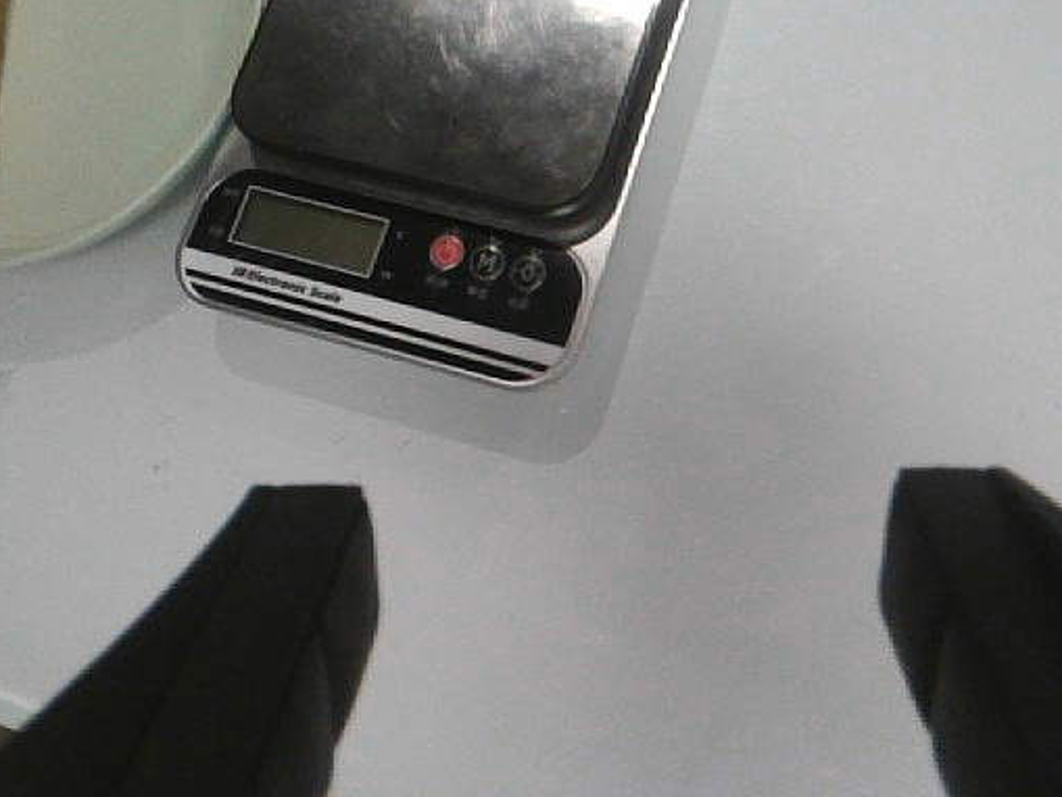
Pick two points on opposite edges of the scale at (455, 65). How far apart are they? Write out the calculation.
Physical span ≈ 14.2 cm
Opposite edges: (261, 18), (643, 138)
Span in pixels = √((643 − 261)² + (138 − 18)²) = 400 px
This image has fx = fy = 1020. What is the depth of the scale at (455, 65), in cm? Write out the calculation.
Depth = focal length × physical span ÷ span in pixels = 1020 × 14.2 ÷ 400 = 36.2 cm
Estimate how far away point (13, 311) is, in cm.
38.8
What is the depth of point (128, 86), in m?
0.40
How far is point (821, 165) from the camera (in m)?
0.36
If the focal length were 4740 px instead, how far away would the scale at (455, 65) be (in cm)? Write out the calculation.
Depth = focal length × physical span ÷ span in pixels = 4740 × 14.2 ÷ 400 = 168.3 cm
